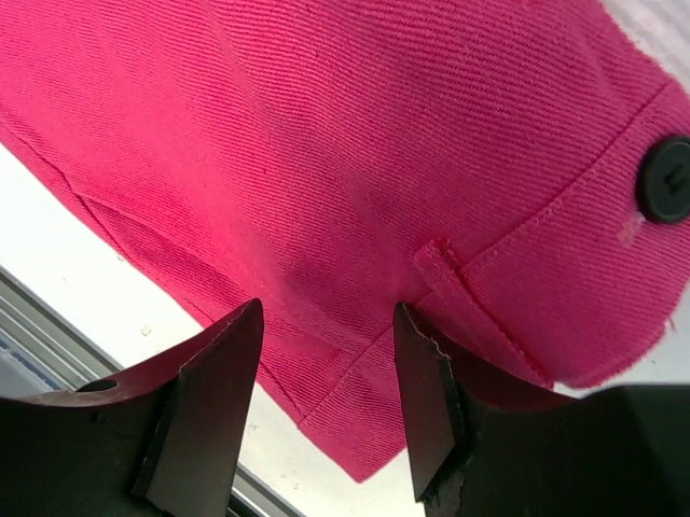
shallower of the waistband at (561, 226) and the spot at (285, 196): the waistband at (561, 226)
